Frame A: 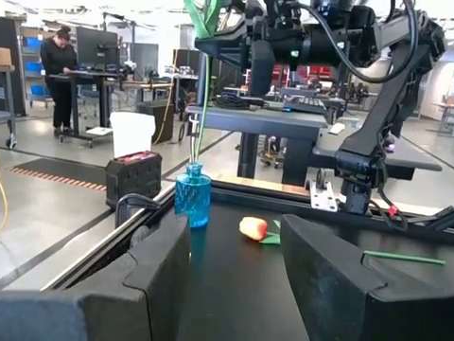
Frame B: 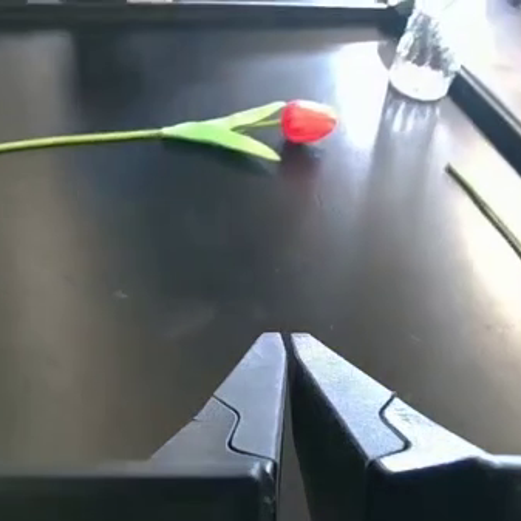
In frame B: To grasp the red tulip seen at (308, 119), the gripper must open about 35 millimeters.
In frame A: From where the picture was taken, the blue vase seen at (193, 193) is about 525 millimeters away.
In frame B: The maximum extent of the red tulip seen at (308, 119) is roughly 50 millimeters.
